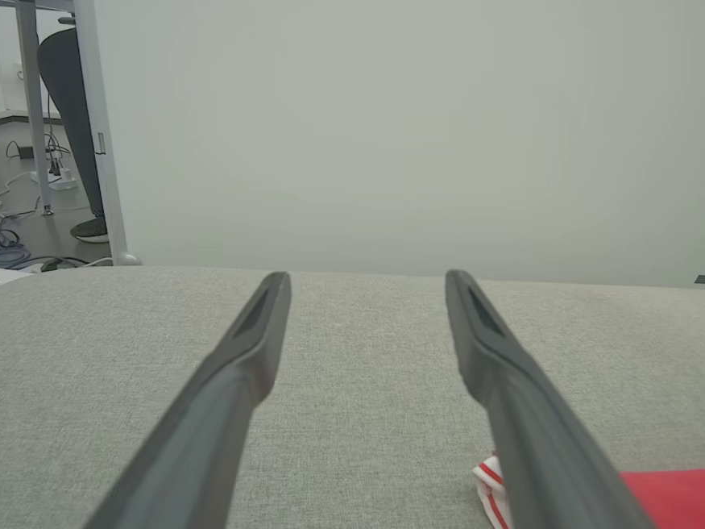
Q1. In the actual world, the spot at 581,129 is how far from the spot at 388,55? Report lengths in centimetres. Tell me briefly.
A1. distance from the spot at 581,129 to the spot at 388,55 is roughly 34.7 cm

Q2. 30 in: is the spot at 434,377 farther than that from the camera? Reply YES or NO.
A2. NO

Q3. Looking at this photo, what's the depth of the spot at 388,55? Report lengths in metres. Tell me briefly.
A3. The distance between the lens and the spot at 388,55 is 0.576 m.

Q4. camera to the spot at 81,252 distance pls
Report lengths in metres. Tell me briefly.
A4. Along the camera's viewing axis, the spot at 81,252 is 1.191 m out.

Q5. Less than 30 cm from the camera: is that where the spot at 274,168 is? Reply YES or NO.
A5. NO

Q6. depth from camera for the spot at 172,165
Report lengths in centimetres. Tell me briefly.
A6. Measured from the camera, the spot at 172,165 is 64.2 cm away.

